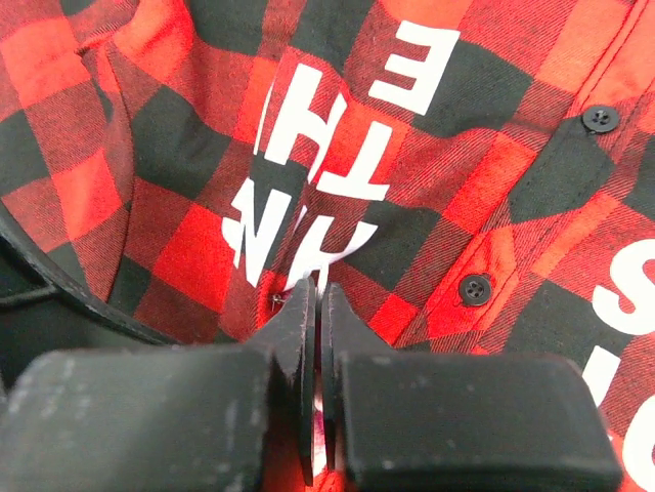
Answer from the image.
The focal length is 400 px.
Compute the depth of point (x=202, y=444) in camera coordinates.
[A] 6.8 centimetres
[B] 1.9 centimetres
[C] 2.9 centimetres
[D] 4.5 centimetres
C

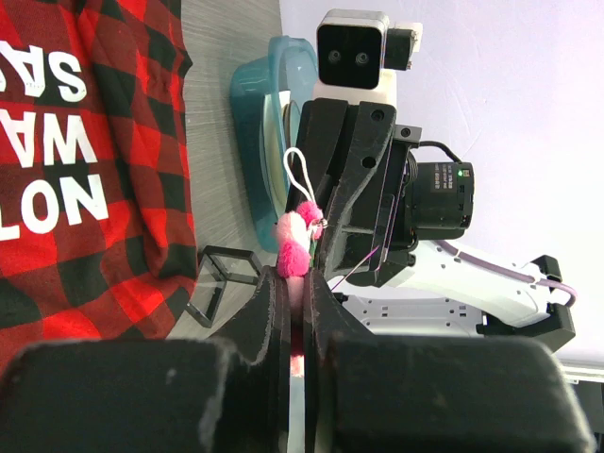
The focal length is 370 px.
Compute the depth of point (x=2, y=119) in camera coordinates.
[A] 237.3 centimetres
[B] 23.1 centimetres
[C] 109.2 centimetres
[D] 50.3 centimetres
B

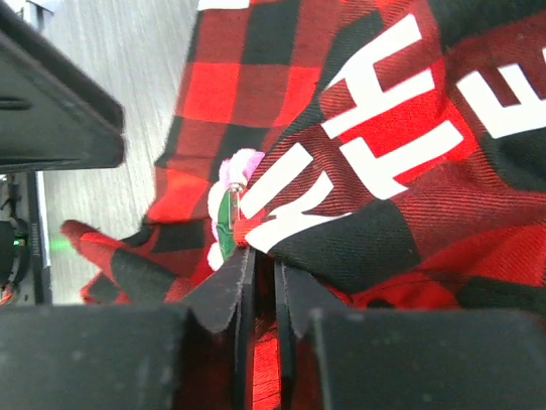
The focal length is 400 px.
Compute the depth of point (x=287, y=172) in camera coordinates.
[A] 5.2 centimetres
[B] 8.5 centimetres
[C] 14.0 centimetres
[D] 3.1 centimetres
C

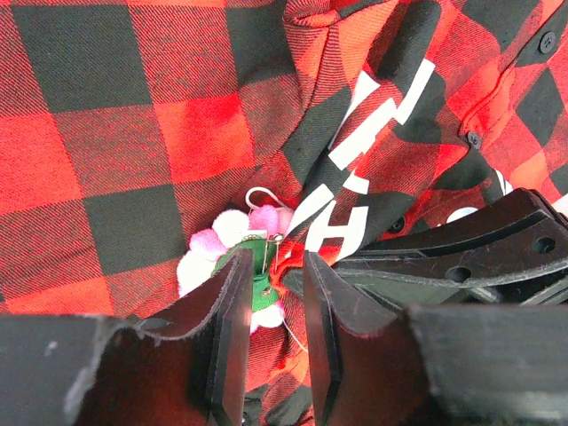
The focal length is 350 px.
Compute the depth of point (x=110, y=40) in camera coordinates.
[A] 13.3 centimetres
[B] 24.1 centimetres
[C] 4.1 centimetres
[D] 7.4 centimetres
A

